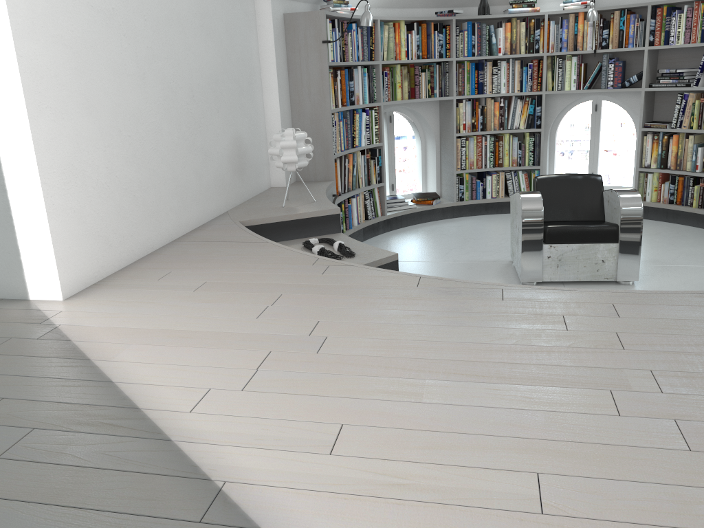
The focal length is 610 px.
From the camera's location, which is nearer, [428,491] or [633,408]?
[428,491]

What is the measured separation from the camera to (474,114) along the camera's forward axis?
637cm

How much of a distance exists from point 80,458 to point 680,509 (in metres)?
1.34

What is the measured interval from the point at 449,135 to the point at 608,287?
2697 millimetres

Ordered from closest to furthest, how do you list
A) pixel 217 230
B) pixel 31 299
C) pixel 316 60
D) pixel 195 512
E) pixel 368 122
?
pixel 195 512 → pixel 31 299 → pixel 217 230 → pixel 316 60 → pixel 368 122

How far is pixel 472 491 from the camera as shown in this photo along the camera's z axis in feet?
4.24

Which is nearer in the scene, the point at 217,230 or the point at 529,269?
the point at 217,230

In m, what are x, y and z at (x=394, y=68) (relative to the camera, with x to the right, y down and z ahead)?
(0.42, -1.73, 5.93)

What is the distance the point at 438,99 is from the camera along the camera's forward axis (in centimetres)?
620

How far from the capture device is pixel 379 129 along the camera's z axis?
19.3 ft

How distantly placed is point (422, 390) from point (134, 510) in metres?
0.79

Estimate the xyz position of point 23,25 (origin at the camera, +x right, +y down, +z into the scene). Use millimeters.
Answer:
(-1272, -852, 2361)

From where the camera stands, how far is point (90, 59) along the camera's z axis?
108 inches

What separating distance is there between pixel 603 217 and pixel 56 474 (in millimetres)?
4199

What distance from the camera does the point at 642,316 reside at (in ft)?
6.95

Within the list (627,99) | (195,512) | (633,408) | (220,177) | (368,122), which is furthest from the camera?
(627,99)

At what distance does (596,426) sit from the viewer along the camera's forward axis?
4.91 ft

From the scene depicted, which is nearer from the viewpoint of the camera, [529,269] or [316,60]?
[529,269]

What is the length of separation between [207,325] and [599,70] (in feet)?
17.5

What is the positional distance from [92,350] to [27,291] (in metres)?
0.75

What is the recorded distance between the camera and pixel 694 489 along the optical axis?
1262 millimetres

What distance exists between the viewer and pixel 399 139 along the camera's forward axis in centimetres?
2654

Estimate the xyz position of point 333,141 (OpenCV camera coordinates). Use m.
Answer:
(-0.16, -0.87, 5.11)
